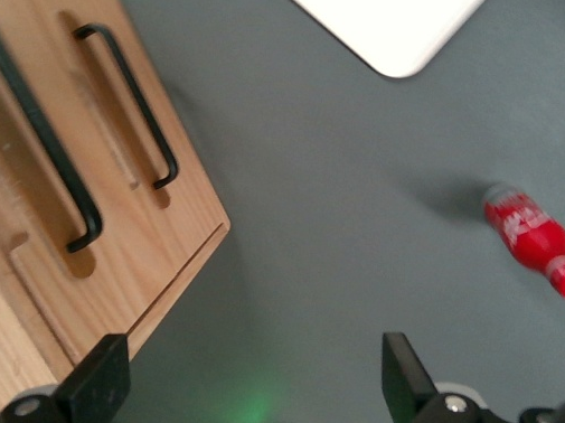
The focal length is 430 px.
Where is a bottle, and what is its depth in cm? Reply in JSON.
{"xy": [537, 242], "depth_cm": 40.4}
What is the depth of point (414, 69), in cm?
48.0
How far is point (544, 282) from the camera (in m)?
0.527
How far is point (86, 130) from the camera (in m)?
0.373
